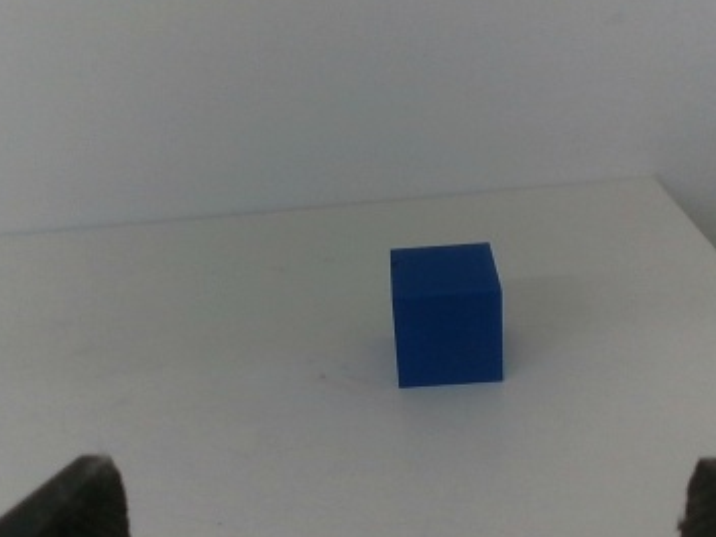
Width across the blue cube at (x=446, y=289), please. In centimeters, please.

5.0

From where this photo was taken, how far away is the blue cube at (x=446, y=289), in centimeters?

43.0

